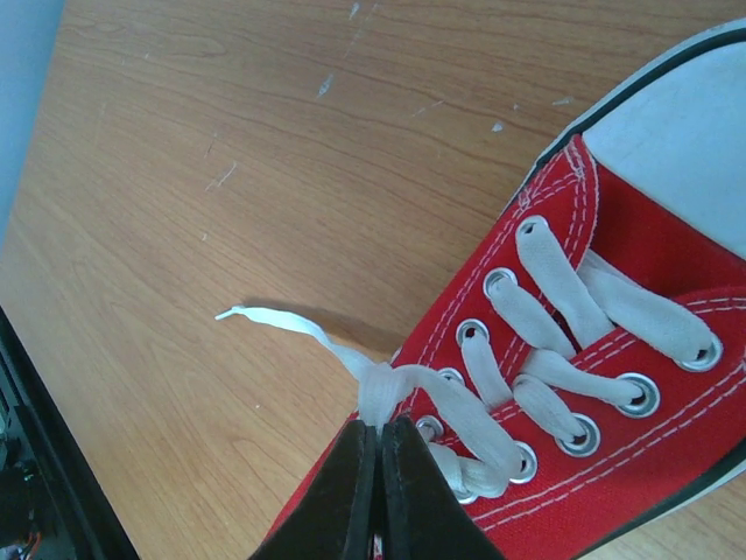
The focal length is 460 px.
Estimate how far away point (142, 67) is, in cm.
35.4
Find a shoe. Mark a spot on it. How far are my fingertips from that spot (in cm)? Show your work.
Where the fingertips would meet: pixel (378, 441), depth ≈ 9.5 cm
Shoe: pixel (568, 382), depth ≈ 11.0 cm
Ahead = object depth - fingertip depth = 11.0 - 9.5 = 1.5 cm
Right of the fingertips ≈ 4.6 cm
Down from the fingertips ≈ -0.9 cm
Straight-line distance = √(ahead² + right² + down²) = √(1.5² + 4.6² + (-0.9)²) = 4.9 cm
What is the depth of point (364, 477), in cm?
6.7
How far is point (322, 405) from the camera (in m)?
0.218
